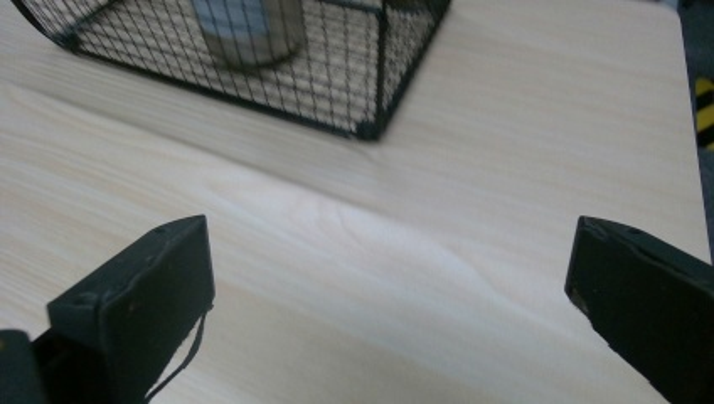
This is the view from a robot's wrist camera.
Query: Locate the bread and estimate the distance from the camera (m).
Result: I can't see the bread here.
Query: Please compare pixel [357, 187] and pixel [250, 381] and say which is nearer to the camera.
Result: Pixel [250, 381].
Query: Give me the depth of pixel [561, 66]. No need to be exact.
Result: Around 0.31 meters.
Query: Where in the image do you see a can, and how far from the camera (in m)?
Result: [248, 29], 0.27 meters
